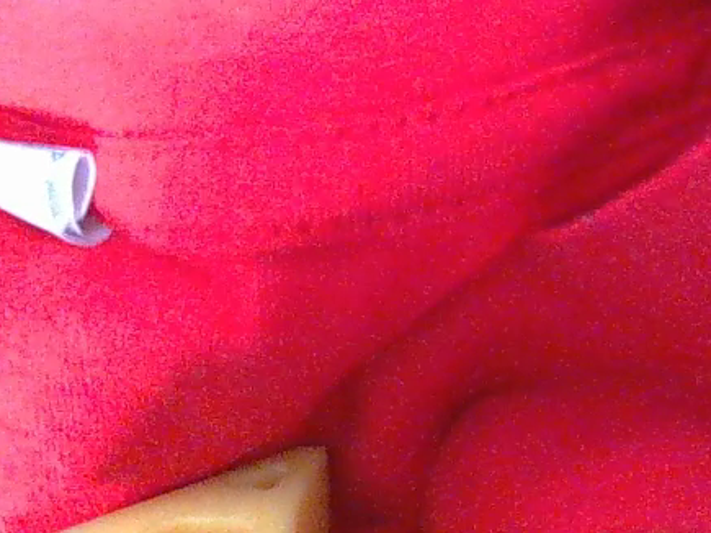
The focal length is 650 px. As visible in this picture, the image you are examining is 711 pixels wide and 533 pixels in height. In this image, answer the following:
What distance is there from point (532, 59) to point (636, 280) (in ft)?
0.082

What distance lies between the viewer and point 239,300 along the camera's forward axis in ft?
0.226

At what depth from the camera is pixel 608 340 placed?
0.068 m

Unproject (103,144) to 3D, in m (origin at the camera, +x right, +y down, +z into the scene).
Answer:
(-0.027, -0.013, 0.072)

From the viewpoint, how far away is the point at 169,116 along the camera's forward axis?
0.069m

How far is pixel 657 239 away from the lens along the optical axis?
0.063m

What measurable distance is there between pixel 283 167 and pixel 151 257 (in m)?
0.019

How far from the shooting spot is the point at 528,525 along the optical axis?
0.068 metres

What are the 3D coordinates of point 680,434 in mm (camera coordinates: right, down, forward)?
(35, 18, 67)

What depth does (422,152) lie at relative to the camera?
0.208 feet

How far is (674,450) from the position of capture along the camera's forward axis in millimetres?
66

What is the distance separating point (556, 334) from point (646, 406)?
13 mm

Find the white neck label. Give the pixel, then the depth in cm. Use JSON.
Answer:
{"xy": [18, 183], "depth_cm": 7.6}

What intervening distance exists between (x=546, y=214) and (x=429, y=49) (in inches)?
0.85

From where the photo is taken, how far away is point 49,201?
0.245ft
